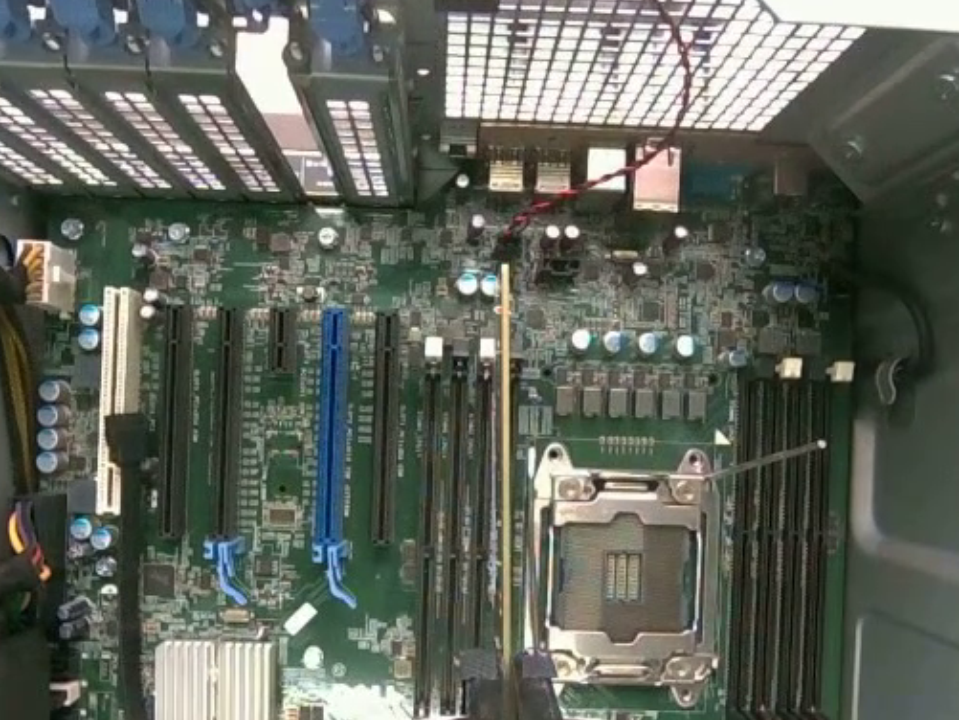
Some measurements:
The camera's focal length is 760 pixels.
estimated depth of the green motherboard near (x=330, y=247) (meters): 0.298
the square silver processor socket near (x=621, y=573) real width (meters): 0.074
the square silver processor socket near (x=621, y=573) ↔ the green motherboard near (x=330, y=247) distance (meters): 0.173
